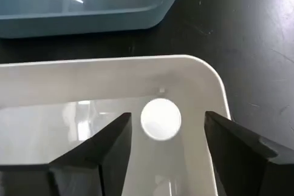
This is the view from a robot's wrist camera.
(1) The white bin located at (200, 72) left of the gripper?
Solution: no
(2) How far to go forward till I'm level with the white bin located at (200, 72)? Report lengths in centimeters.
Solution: Something like 3 centimeters.
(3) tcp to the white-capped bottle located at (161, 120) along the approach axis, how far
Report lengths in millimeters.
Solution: 15 millimeters ahead.
